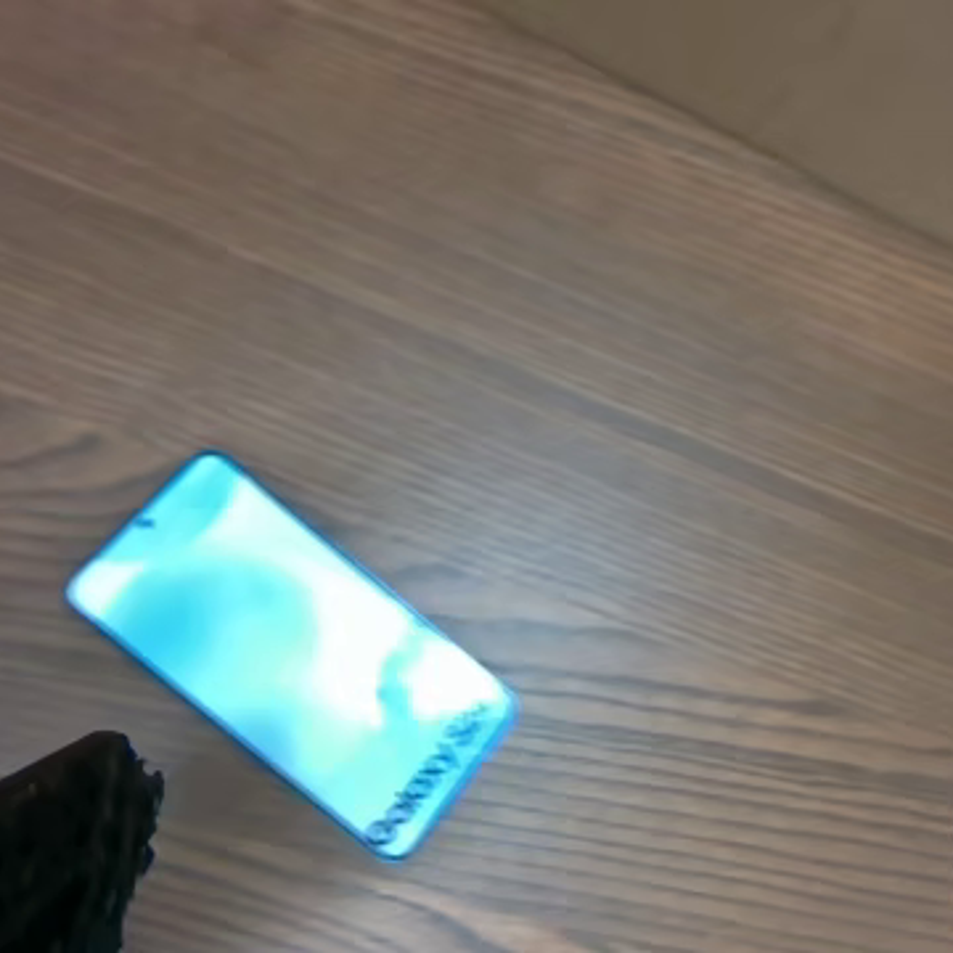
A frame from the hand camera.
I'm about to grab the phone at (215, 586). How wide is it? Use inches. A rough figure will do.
approximately 3 inches
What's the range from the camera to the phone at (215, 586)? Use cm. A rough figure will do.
approximately 31 centimetres
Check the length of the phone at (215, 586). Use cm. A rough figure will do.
approximately 16 centimetres
